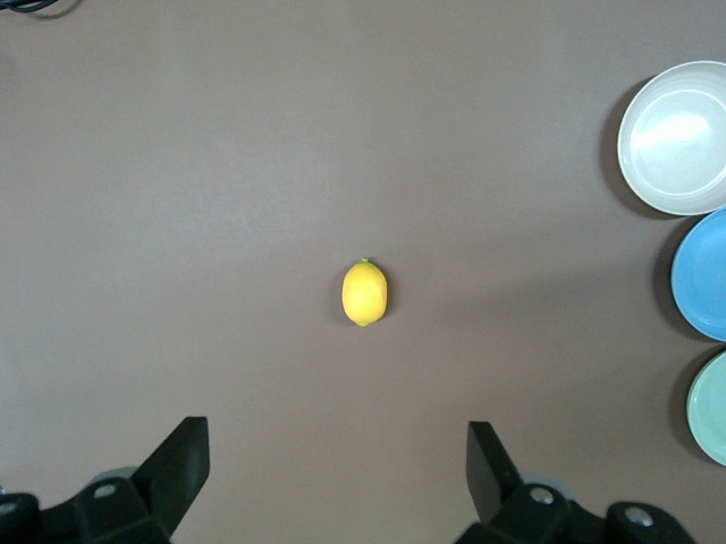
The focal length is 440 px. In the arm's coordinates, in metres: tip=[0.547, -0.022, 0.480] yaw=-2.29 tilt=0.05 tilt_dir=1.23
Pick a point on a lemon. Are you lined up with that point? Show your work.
Lemon: pixel (364, 283)
Where the gripper would land: (374, 289)
Gap right in the image ≈ -0.012 m
Gap up in the image ≈ 0.008 m
Image right, in the arm's axes = (cos(yaw), sin(yaw)) = (cos(-2.29), sin(-2.29)) = (-0.659, -0.752)
Image up, in the arm's axes = (-sin(yaw), cos(yaw)) = (0.752, -0.659)
Move = gap right · image right + gap up · image up = -0.012 · (-0.659, -0.752) + 0.008 · (0.752, -0.659) = (0.014, 0.004) m
Goal = tip + move = (0.547, -0.022) + (0.014, 0.004) = (0.561, -0.018) m
Distance to move = √(0.014² + 0.004²) = 0.015 m
Lined up (within 0.02 m)? 0.015 < 0.02, so yes
